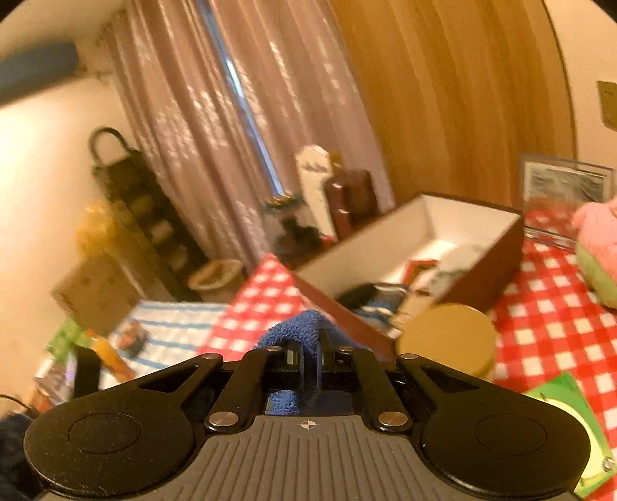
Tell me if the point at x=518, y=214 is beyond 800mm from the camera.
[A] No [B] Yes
[A] No
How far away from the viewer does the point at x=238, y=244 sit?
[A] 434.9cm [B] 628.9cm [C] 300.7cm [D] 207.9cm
[D] 207.9cm
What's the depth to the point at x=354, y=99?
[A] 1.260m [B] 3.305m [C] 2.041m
[A] 1.260m
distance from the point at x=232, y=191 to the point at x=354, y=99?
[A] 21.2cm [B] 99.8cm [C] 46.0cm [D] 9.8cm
[B] 99.8cm
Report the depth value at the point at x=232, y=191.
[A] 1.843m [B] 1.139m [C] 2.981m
[A] 1.843m
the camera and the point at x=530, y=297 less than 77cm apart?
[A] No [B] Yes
[B] Yes
